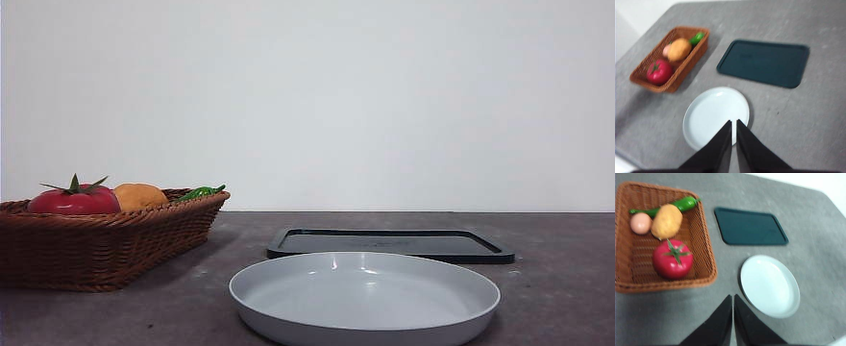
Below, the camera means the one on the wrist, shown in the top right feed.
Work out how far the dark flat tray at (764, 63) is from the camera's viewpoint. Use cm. About 50.6 centimeters.
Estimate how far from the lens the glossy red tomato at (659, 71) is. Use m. About 0.533 meters.
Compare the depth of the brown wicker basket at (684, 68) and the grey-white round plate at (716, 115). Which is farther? The brown wicker basket.
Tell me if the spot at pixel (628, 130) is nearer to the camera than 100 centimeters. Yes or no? Yes.
